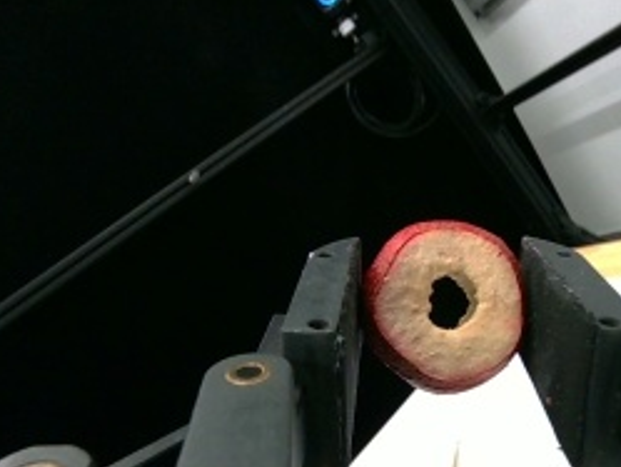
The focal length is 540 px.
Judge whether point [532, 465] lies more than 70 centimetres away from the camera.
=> nope
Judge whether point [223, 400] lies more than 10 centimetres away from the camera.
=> nope
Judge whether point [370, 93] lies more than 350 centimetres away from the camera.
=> nope
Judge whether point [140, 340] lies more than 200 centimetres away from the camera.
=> nope
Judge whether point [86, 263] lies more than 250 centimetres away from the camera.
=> nope
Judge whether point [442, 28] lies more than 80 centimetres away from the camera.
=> yep
